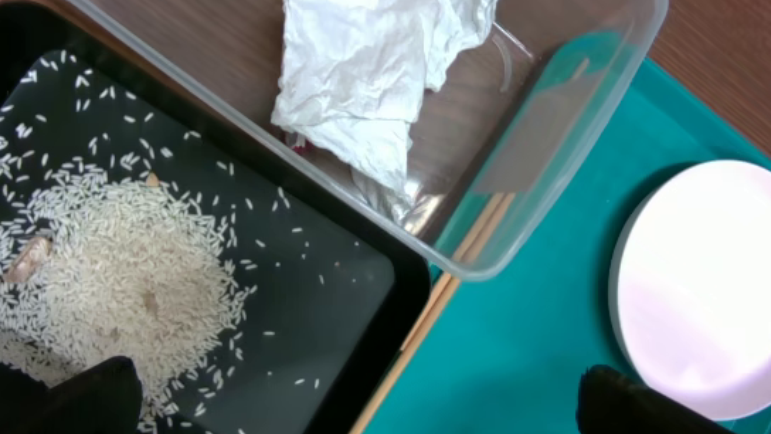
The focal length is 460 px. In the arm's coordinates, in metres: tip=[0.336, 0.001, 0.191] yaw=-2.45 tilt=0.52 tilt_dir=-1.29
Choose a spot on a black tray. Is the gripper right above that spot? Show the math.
Black tray: at (339, 324)
Spot straight below the gripper: (293, 279)
Error right in the image ~ 0.030 m
Error up in the image ~ -0.028 m
Image right, in the arm's axes = (cos(yaw), sin(yaw)) = (cos(-2.45), sin(-2.45)) = (-0.770, -0.638)
Image up, in the arm's axes = (-sin(yaw), cos(yaw)) = (0.638, -0.770)
Move = error right * image right + error up * image up = 0.030 * (-0.770, -0.638) + (-0.028) * (0.638, -0.770) = (-0.041, 0.002) m
Target = tip + move = (0.336, 0.001) + (-0.041, 0.002) = (0.295, 0.003) m
Length of the move = sqrt((-0.041)**2 + 0.002**2) = 0.041 m
Lined up (within 0.02 m)? 0.041 >= 0.02, so no
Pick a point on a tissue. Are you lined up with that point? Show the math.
Tissue: at (383, 20)
Spot straight below the gripper: (293, 279)
Error right in the image ~ 0.044 m
Error up in the image ~ 0.145 m
Image right, in the arm's axes = (cos(yaw), sin(yaw)) = (cos(-2.45), sin(-2.45)) = (-0.770, -0.638)
Image up, in the arm's axes = (-sin(yaw), cos(yaw)) = (0.638, -0.770)
Move = error right * image right + error up * image up = 0.044 * (-0.770, -0.638) + 0.145 * (0.638, -0.770) = (0.059, -0.140) m
Target = tip + move = (0.336, 0.001) + (0.059, -0.140) = (0.395, -0.139) m
Length of the move = sqrt(0.059**2 + (-0.140)**2) = 0.152 m
Lined up (within 0.02 m)? 0.152 >= 0.02, so no
